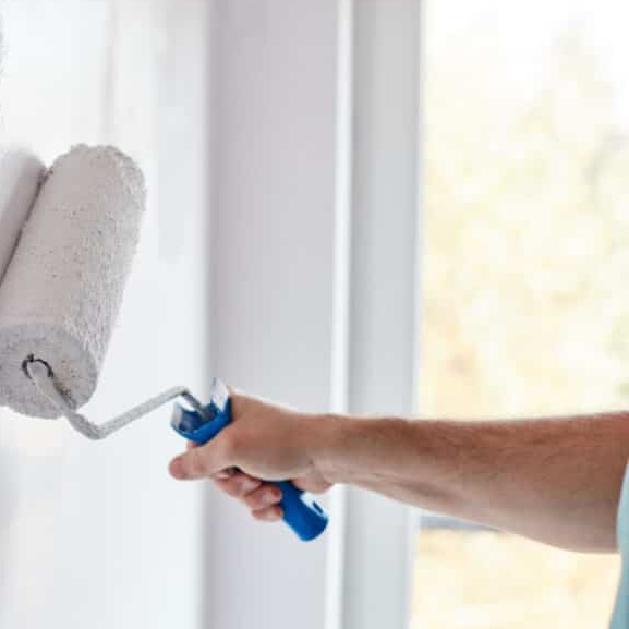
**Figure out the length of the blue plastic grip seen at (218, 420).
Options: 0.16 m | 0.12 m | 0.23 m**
0.16 m

